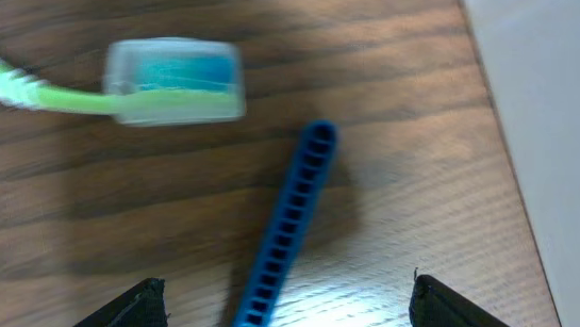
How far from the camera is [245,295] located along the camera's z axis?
0.113 m

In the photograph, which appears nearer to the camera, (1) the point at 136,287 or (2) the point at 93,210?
(1) the point at 136,287

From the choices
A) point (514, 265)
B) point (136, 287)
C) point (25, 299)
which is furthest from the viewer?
point (514, 265)

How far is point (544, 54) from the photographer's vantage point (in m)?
0.103

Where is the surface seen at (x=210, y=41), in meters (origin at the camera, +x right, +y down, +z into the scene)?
(-0.026, -0.040, 0.114)

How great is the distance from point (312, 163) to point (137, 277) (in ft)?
0.228

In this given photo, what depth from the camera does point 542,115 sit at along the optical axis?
111 mm

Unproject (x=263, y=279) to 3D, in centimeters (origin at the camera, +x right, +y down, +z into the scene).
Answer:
(-0.9, 3.9, 11.4)

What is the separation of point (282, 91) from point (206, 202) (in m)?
0.045

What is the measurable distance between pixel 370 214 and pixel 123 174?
0.085 meters

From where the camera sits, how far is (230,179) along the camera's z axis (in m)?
0.116

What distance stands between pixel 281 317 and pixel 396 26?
11.0cm

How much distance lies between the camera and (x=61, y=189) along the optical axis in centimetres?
10.8

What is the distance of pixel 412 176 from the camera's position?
125 mm

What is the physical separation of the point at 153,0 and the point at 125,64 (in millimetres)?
24

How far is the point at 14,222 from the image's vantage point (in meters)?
0.107

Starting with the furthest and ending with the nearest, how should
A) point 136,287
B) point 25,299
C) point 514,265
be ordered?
point 514,265, point 25,299, point 136,287

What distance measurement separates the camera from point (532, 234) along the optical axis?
0.432ft

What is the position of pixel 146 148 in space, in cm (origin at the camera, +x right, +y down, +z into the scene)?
(-4.7, -0.5, 11.2)

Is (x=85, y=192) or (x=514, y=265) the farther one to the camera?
(x=514, y=265)

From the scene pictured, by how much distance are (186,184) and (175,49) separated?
4.3 cm

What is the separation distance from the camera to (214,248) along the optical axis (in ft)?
0.378

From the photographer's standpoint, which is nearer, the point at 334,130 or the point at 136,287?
the point at 136,287
